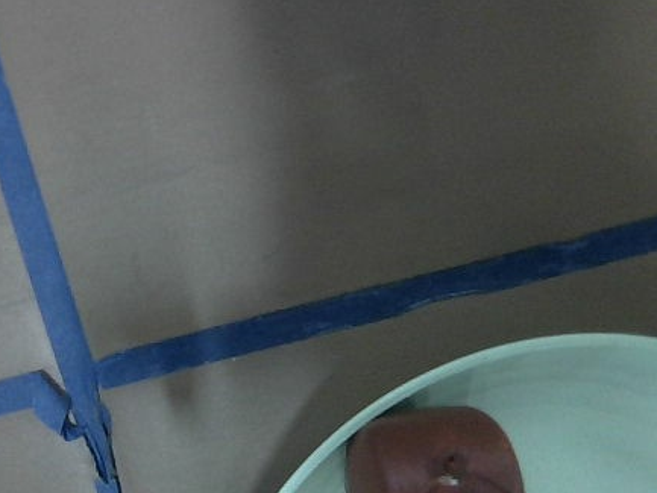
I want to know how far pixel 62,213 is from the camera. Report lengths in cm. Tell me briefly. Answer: It's 18.7 cm away.
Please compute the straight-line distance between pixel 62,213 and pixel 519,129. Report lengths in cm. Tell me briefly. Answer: Looks like 12.8 cm.
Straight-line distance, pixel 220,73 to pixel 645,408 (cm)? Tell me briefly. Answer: It comes to 15.1 cm.
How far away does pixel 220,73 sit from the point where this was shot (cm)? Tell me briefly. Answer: About 18.9 cm from the camera.
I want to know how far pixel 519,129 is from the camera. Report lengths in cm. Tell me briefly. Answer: Close to 20.2 cm.
